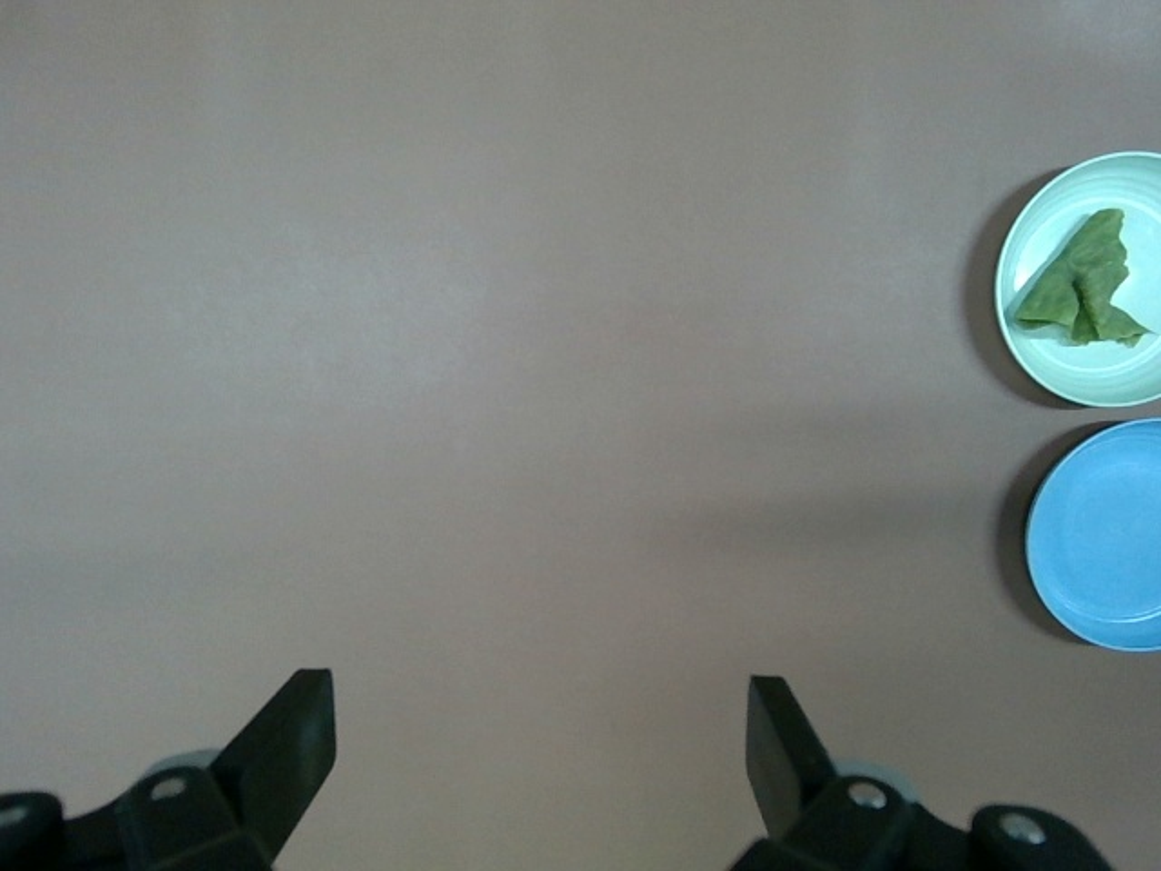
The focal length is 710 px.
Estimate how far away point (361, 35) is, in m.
0.559
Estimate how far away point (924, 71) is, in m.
0.562
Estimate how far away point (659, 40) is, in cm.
56.0
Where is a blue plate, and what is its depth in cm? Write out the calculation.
Position in the image: (1094, 518)
Edges: (1093, 436), (1093, 641)
Apparent size = 641 - 436 = 205 px
Actual size ≈ 17.4 cm
Depth = focal length × actual size / apparent size = 710 × 17.4 / 205 = 60.3 cm
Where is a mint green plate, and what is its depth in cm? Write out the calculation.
Position in the image: (1102, 372)
Edges: (1078, 166), (1078, 401)
Apparent size = 401 - 166 = 235 px
Actual size ≈ 18.7 cm
Depth = focal length × actual size / apparent size = 710 × 18.7 / 235 = 56.5 cm
